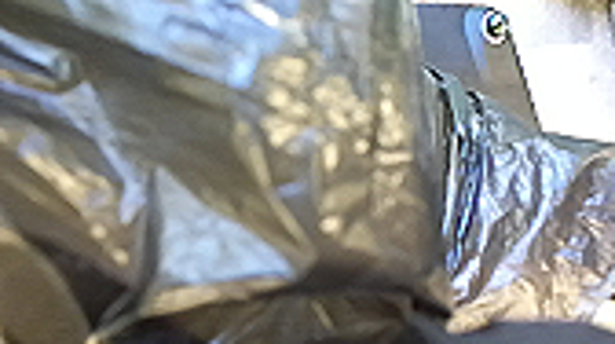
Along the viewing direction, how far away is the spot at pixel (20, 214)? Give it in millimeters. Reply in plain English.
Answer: Measured from the camera, the spot at pixel (20, 214) is 97 mm away.
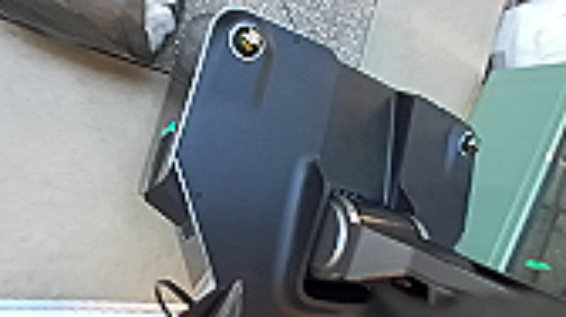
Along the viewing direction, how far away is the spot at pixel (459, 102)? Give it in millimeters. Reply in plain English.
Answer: Measured from the camera, the spot at pixel (459, 102) is 1102 mm away.
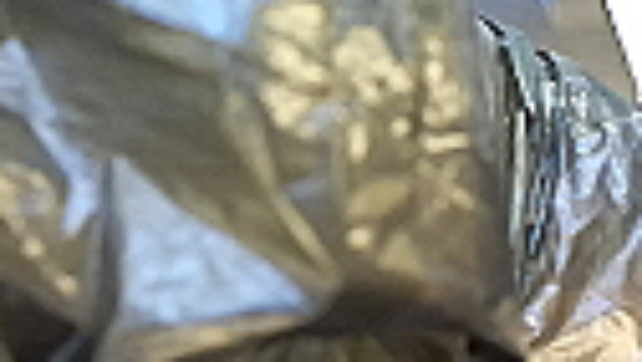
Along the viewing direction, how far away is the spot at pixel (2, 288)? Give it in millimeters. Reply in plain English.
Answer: Measured from the camera, the spot at pixel (2, 288) is 93 mm away.
